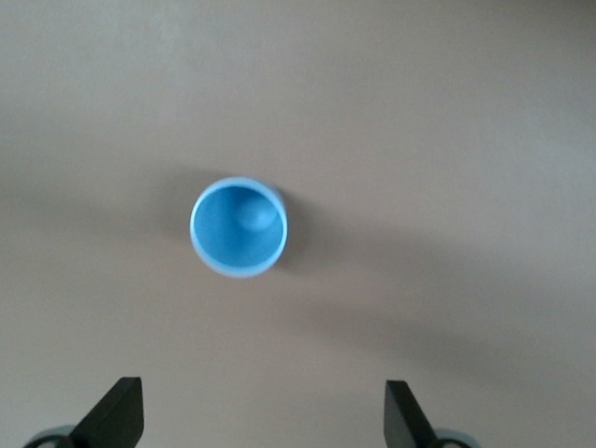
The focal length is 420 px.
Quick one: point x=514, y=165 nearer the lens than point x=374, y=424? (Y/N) Y
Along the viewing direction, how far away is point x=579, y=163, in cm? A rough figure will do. Depth: 42 cm.
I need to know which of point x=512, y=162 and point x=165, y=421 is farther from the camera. Point x=165, y=421 is further away.
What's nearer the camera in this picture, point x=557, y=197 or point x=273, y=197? The nearer one is point x=273, y=197.
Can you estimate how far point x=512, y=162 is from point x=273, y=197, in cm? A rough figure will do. It's about 25 cm.
